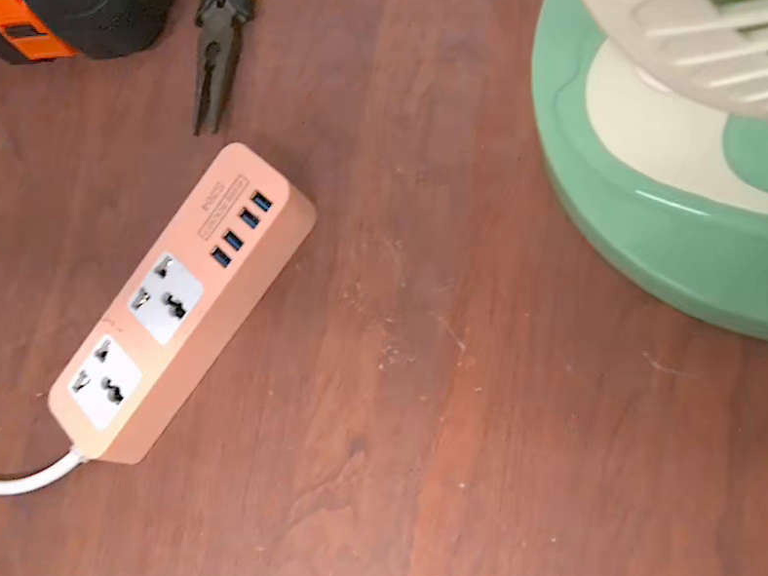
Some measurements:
### Give me a length estimate for the plug seen at <220, 252>. Tell me briefly.
The longest measurement of the plug seen at <220, 252> is around 6.3 in.

### Find the true width of the plug seen at <220, 252>. Tell me briefly.
For the plug seen at <220, 252>, the width is 2.3 in.

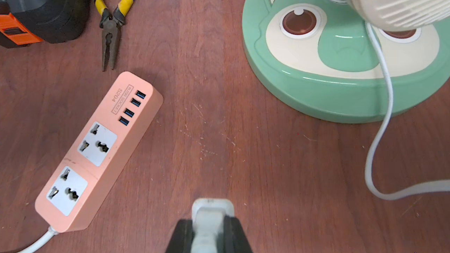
### Find the true width of the peach power strip. Tell me briefly.
For the peach power strip, the width is 2.3 in.

